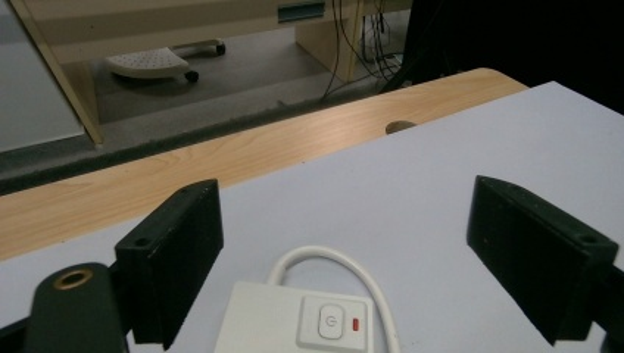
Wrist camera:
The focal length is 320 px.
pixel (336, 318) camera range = 7.0 inches.
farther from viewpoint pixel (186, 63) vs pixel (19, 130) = Pixel (186, 63).
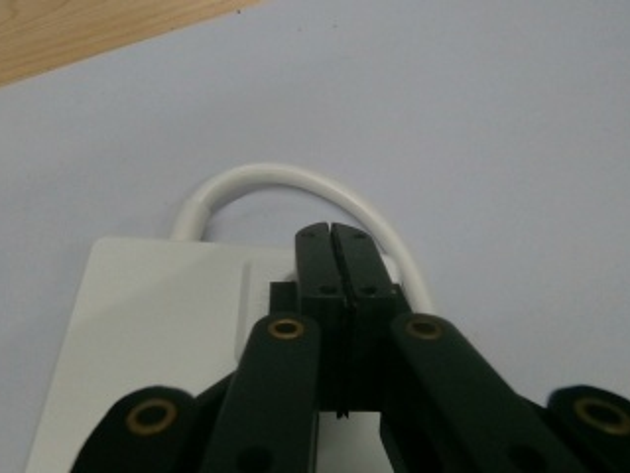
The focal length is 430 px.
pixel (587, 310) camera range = 5.9 inches.
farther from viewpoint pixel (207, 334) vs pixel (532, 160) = Pixel (532, 160).
